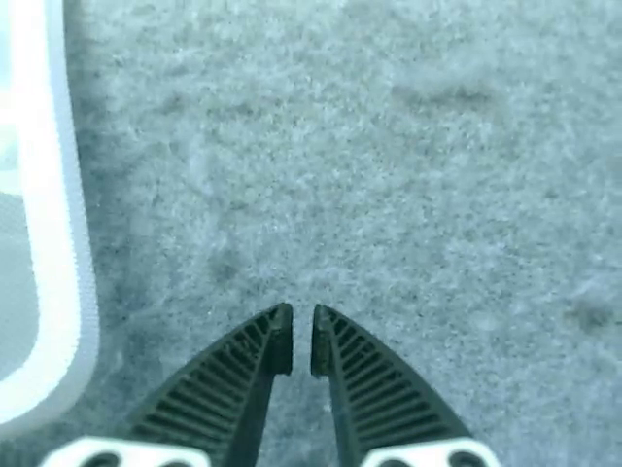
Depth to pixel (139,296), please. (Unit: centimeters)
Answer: ~14.4 centimeters
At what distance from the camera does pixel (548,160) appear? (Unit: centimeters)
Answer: ~15.2 centimeters
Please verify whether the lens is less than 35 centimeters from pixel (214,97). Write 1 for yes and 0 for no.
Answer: 1
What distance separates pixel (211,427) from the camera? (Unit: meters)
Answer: ~0.083 meters
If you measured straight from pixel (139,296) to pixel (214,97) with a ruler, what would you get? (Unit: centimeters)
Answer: ~7.4 centimeters
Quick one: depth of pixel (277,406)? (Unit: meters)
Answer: ~0.135 meters
